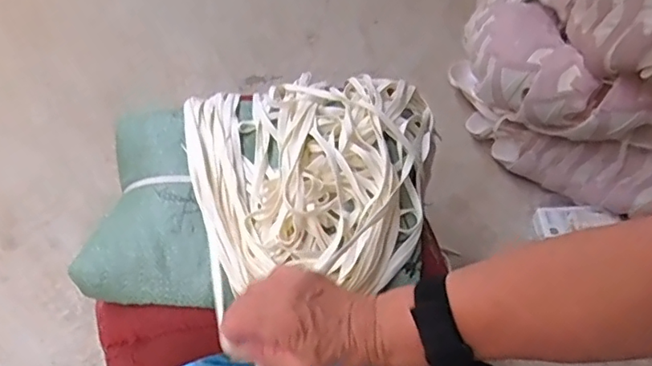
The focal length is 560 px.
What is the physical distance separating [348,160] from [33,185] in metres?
0.679

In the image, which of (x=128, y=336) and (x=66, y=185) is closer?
(x=128, y=336)

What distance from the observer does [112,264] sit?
1.794 ft

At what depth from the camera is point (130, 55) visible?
45.46 inches

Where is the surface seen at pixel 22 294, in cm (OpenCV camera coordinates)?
(-48.4, 17.7, 89.3)

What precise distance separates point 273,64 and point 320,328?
0.885 metres

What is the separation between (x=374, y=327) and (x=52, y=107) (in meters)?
0.935

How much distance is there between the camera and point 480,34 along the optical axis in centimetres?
93.3

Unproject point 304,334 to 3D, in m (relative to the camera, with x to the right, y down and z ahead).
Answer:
(-0.013, 0.095, 0.353)

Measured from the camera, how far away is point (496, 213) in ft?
3.052

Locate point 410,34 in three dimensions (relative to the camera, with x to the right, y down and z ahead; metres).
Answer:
(0.182, -0.318, 1.204)

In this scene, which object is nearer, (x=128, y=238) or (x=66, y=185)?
(x=128, y=238)

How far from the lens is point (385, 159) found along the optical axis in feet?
1.878

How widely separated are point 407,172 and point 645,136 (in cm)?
44.7

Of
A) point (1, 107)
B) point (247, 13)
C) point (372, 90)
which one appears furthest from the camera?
point (247, 13)

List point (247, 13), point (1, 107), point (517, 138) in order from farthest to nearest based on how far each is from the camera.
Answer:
point (247, 13) > point (1, 107) > point (517, 138)

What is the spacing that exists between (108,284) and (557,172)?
0.728 metres

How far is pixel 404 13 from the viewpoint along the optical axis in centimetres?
120.5

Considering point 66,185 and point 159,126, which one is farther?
point 66,185

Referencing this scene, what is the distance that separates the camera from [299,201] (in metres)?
0.532

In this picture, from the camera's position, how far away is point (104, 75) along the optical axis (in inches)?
44.36

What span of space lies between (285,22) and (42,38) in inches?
20.06

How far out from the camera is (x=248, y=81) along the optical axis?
1.147 m
